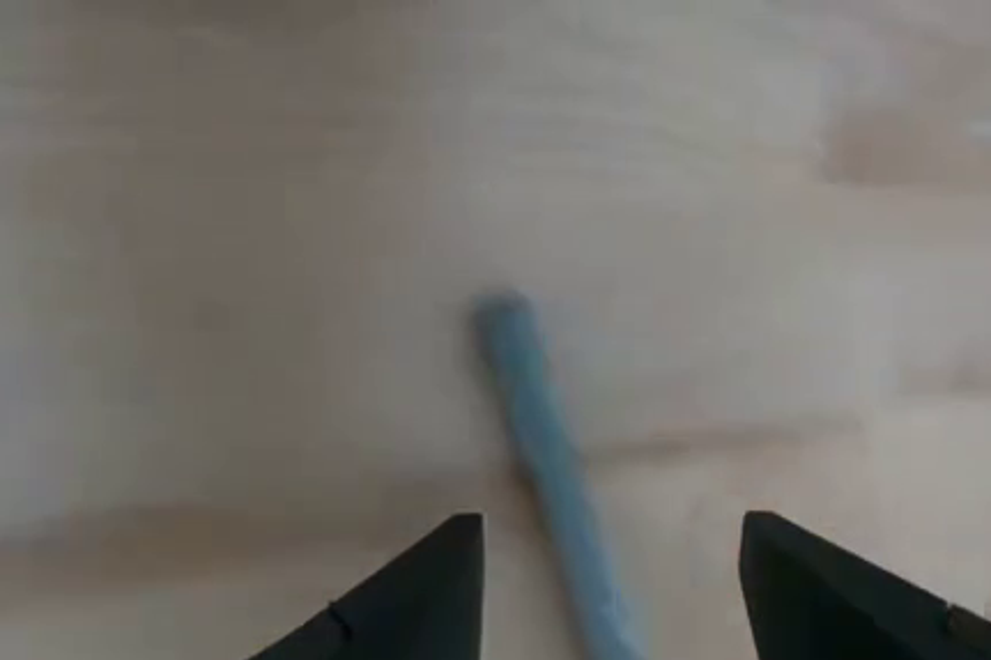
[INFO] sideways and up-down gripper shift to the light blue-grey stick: left by 1.7 cm; up by 3.0 cm
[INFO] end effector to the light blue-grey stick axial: 2.5 cm
